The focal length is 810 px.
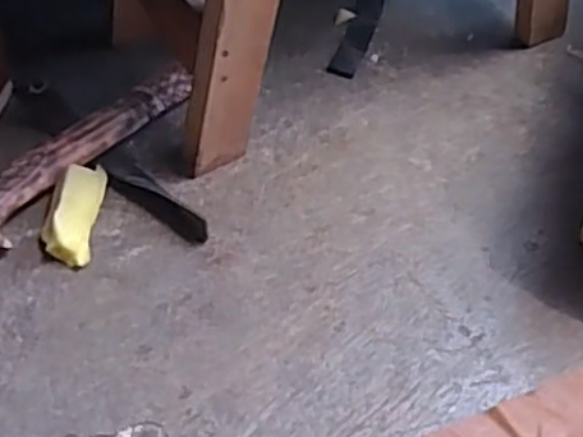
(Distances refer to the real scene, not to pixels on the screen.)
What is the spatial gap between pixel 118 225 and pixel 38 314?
102 millimetres

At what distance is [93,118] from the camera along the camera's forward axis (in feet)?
2.530

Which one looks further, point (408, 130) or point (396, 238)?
point (408, 130)

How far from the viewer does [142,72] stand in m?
0.854

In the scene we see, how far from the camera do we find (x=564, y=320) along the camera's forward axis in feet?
2.183

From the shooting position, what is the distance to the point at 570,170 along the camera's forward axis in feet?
2.496

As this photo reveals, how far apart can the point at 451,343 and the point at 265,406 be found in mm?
159

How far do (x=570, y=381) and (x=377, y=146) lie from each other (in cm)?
28.4

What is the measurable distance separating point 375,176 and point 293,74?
16.2 cm

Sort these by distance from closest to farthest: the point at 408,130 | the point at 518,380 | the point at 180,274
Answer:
the point at 518,380, the point at 180,274, the point at 408,130

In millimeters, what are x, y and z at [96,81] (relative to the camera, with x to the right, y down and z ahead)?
(-194, -139, 822)

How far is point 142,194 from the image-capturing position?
74.8 cm

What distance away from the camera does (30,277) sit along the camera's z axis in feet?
2.292

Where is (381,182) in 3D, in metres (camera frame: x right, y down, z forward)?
(0.085, -0.035, 0.755)

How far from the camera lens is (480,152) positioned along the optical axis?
0.780 m

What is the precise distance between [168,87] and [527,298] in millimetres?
399

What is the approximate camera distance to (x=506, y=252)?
2.314 feet

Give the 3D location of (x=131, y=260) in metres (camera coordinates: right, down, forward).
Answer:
(-0.136, 0.035, 0.707)

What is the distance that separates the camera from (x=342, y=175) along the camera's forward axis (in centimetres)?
76.0

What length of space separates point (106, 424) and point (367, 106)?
0.396m

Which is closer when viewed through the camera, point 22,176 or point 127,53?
point 22,176

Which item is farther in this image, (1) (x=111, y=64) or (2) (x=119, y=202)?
(1) (x=111, y=64)

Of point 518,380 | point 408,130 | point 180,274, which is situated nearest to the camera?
point 518,380
